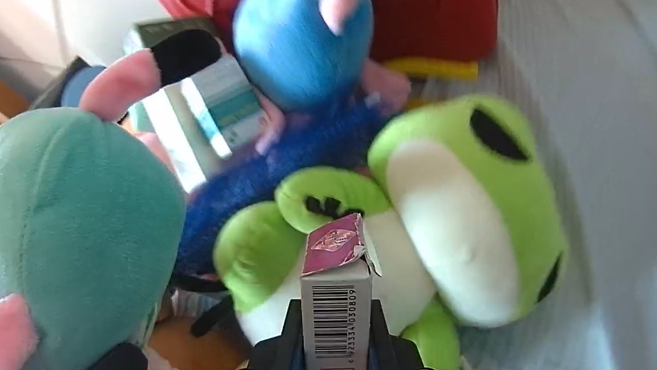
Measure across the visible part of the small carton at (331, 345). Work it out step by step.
Actual span ≈ 1.7 cm
Edge pixels: (303, 345), (369, 345)
Span in pixels = 369 - 303 = 66 px
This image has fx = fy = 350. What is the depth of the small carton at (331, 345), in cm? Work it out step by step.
Distance = focal length · actual span / span in pixels = 350 · 1.7 / 66 = 9.0 cm
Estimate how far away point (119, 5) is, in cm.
39.5
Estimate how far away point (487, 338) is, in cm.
25.1
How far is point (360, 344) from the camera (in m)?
0.086
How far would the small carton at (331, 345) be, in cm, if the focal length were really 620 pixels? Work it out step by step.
Distance = focal length · actual span / span in pixels = 620 · 1.7 / 66 = 16.0 cm
